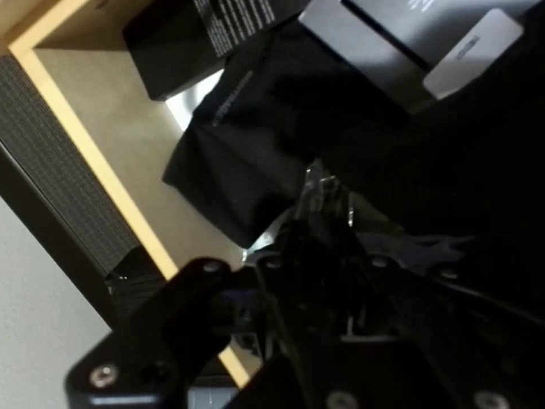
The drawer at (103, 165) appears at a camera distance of 22.3 centimetres.
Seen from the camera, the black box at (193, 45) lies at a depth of 24.8 centimetres.
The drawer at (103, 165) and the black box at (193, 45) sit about 9.0 centimetres from each other.
